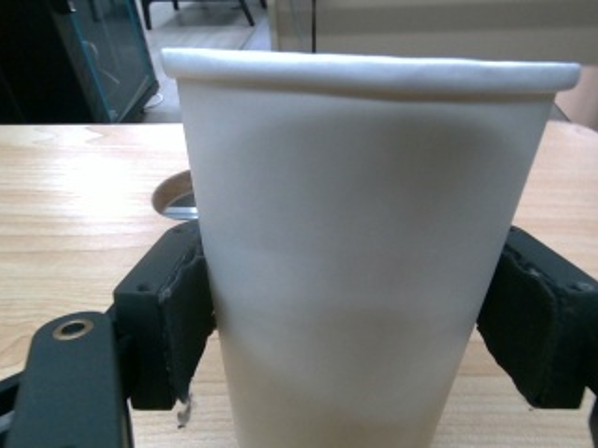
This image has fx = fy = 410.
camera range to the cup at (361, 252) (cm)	6.0
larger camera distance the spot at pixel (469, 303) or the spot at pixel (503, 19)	spot at pixel (503, 19)
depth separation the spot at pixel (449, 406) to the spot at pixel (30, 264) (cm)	6.2
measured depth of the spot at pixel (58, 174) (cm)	25.4
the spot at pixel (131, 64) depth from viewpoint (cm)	172.7
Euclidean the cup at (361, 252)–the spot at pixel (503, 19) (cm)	138.9
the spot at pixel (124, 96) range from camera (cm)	165.3
